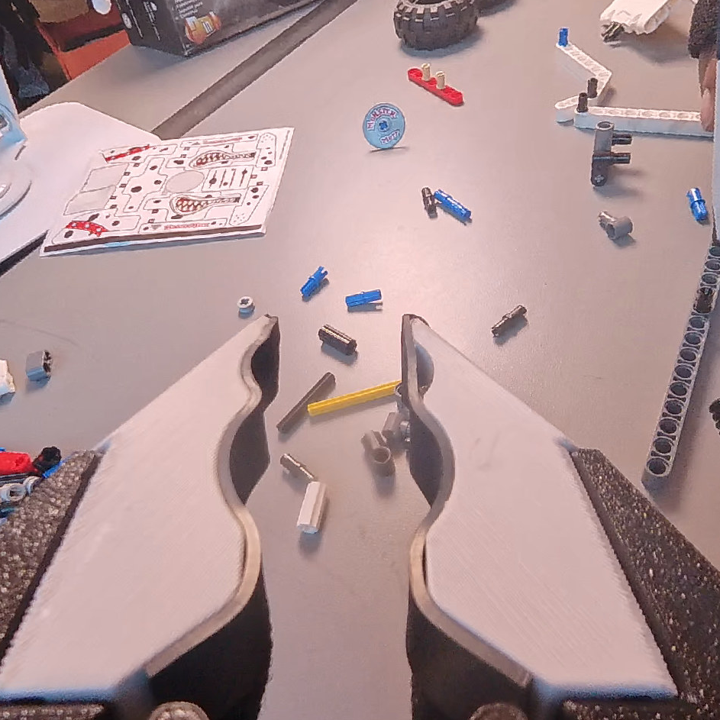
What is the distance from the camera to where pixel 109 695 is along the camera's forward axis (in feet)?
0.198

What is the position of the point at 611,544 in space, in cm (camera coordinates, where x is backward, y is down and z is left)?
(-7.9, 2.4, -3.3)

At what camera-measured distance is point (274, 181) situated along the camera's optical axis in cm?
35.3

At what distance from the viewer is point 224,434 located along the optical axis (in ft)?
0.321

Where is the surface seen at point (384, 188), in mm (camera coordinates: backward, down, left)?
(-330, -90, -12)

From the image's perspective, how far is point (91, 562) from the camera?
0.246ft

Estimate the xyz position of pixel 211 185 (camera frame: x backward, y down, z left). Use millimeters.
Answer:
(-360, -101, 86)

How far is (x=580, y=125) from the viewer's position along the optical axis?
330 millimetres

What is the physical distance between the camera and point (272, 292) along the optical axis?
0.290 metres

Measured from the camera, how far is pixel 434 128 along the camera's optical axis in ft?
1.183

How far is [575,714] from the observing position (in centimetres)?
6.1

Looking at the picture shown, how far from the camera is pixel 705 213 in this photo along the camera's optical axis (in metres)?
0.265

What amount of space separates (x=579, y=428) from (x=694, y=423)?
0.036 meters
